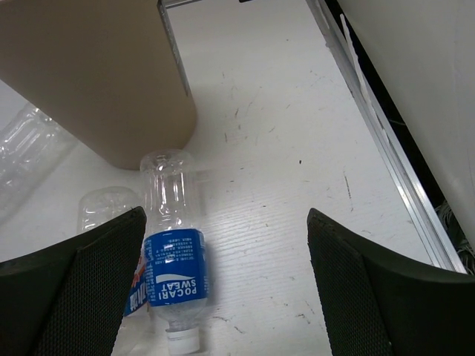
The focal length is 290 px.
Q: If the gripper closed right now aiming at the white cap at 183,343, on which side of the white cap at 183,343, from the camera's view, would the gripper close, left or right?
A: right
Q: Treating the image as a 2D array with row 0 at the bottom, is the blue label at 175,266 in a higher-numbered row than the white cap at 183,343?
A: yes
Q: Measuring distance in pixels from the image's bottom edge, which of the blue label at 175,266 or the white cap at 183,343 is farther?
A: the blue label
